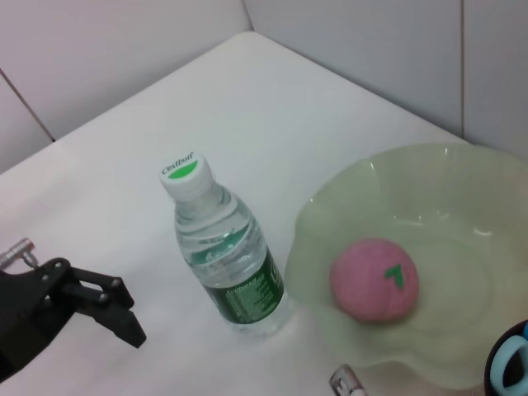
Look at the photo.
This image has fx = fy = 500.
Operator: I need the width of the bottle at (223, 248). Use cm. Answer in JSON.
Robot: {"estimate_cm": 5.8}
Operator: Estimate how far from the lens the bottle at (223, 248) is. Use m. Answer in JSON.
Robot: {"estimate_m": 0.341}
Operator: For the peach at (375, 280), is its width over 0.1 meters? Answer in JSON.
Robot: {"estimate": false}
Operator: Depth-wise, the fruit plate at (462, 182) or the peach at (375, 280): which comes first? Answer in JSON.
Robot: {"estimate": "peach"}
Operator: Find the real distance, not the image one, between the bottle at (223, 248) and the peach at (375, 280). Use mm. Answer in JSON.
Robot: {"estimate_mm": 115}
